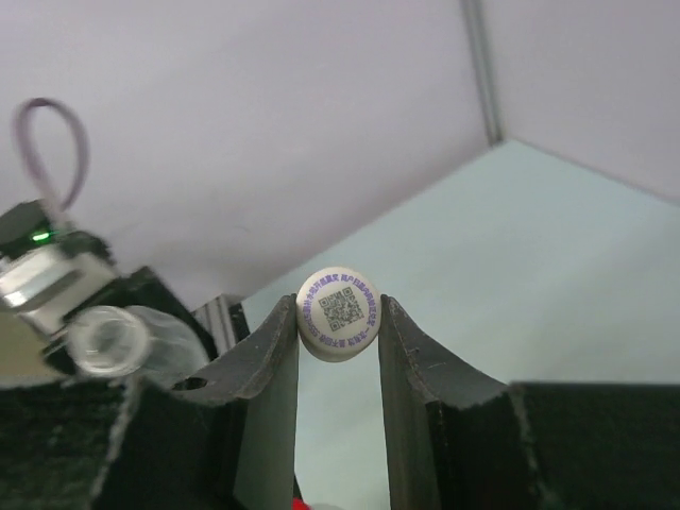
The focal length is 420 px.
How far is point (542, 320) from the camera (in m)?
0.586
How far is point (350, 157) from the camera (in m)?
0.874
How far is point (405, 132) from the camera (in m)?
0.891
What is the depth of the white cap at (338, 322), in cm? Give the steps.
Actual size ≈ 3.0 cm
Opposite edges: (338, 267), (338, 361)
Apparent size = 361 - 267 = 94 px
Distance from the camera = focal length · actual size / apparent size = 420 · 3.0 / 94 = 13.4 cm
